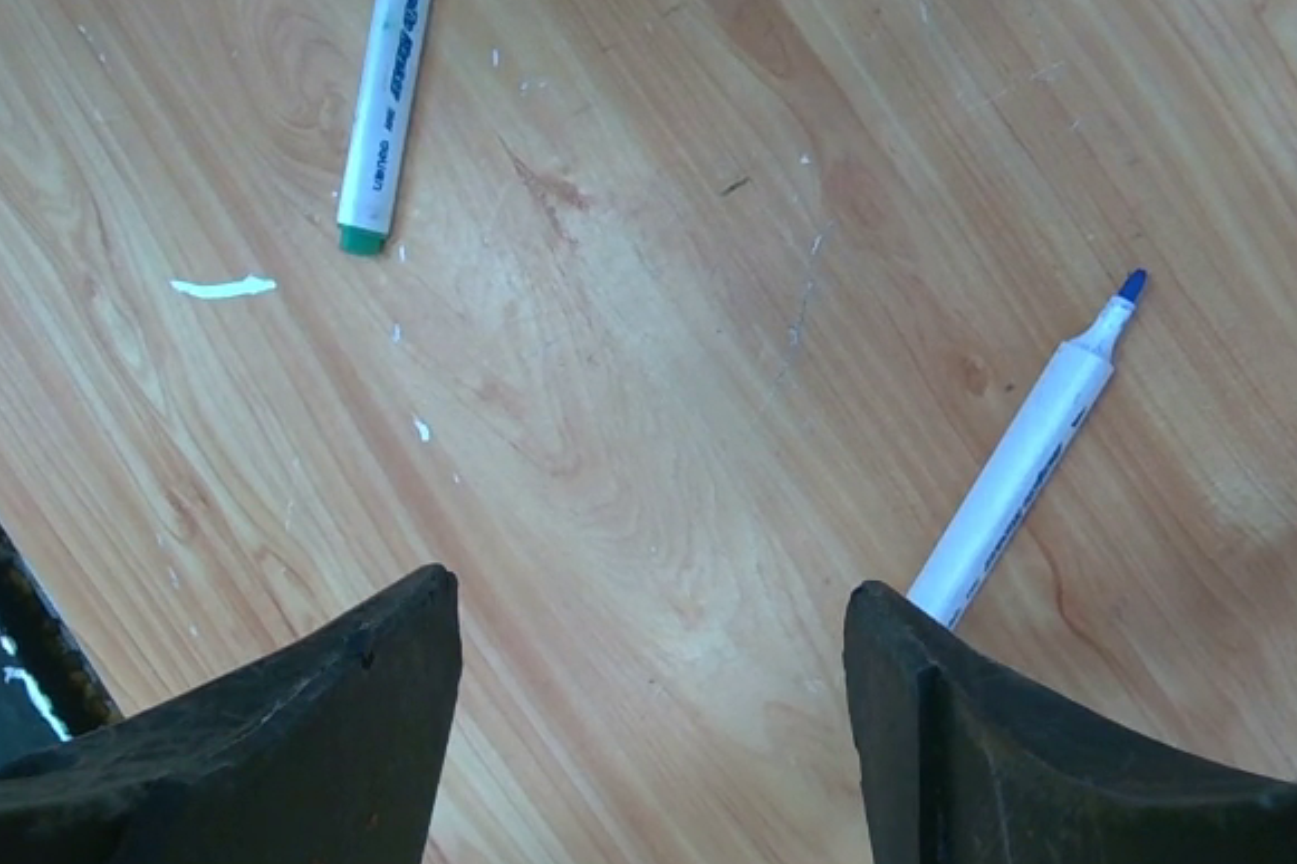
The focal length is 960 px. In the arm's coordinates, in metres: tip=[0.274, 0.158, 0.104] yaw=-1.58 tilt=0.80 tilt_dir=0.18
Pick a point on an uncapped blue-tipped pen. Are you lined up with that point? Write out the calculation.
Uncapped blue-tipped pen: pixel (1028, 447)
Going straight down, the gripper lands at: (738, 518)
Gap right in the picture ≈ 0.067 m
Gap up in the picture ≈ 0.020 m
Picture right, in the arm's axes = (cos(yaw), sin(yaw)) = (cos(-1.58), sin(-1.58)) = (-0.009, -1.000)
Picture up, in the arm's axes = (-sin(yaw), cos(yaw)) = (1.000, -0.009)
Move = gap right * picture right + gap up * picture up = 0.067 * (-0.009, -1.000) + 0.020 * (1.000, -0.009) = (0.019, -0.067) m
New position = tip + move = (0.274, 0.158) + (0.019, -0.067) = (0.293, 0.091) m
Distance to move = sqrt(0.019^2 + (-0.067)^2) = 0.070 m
Lined up (within 0.02 m)? 0.070 >= 0.02, so no
